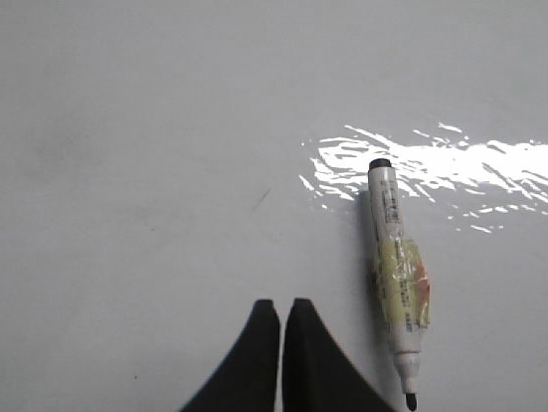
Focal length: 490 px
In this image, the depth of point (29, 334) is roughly 26 cm.
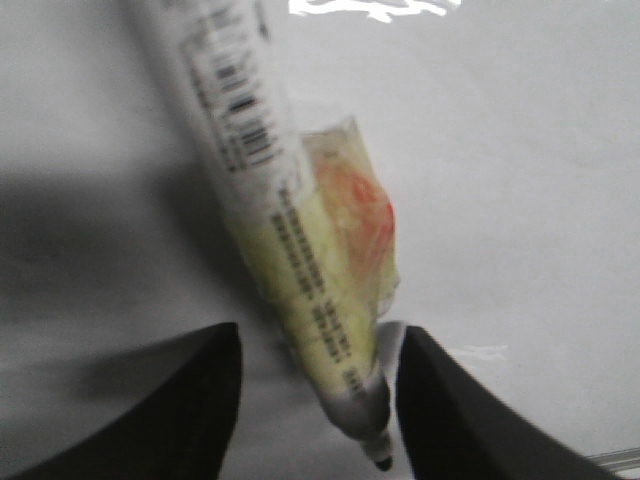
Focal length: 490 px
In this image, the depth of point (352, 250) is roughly 9 cm.
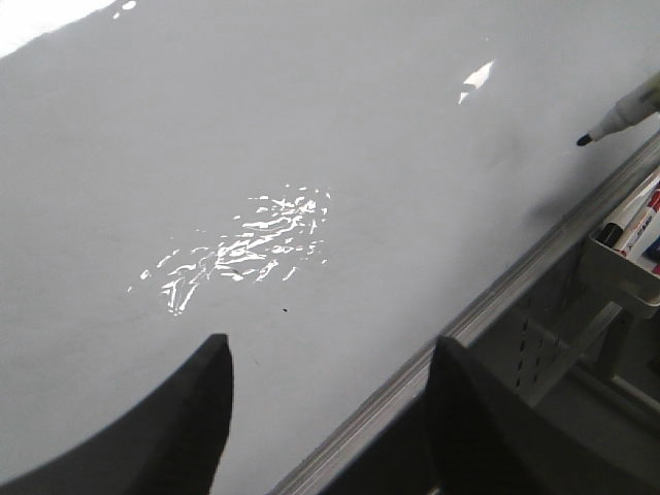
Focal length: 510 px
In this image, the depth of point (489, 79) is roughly 32 cm.
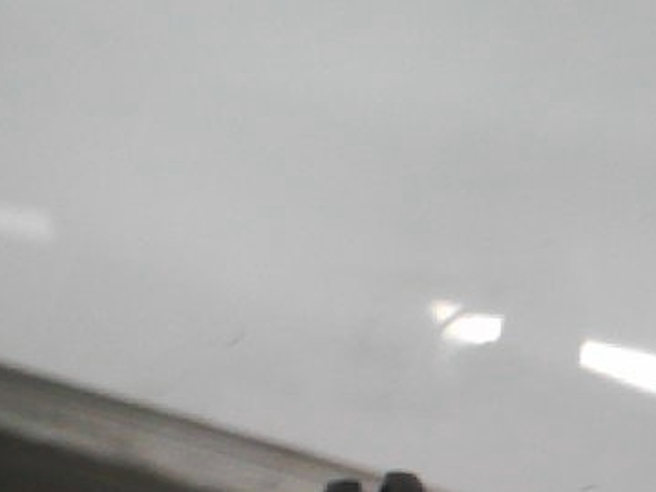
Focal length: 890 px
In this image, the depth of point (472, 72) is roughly 24 cm.
